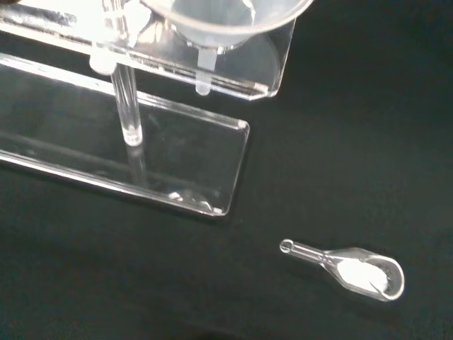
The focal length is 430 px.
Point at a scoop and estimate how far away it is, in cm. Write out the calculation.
Location: (370, 274)
Edges: (280, 244), (403, 285)
Size in pixels = sqrt((403 - 280)^2 + (285 - 244)^2) = 130 px
Physical size: about 10.7 cm
Depth = focal length * physical size / size in pixels = 430 * 10.7 / 130 = 35.4 cm
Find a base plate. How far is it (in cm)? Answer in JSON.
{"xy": [60, 127], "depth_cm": 37.8}
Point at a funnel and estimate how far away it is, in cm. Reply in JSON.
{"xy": [216, 26], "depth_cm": 18.1}
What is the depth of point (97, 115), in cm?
38.7
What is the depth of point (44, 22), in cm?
20.3
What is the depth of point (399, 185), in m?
0.406
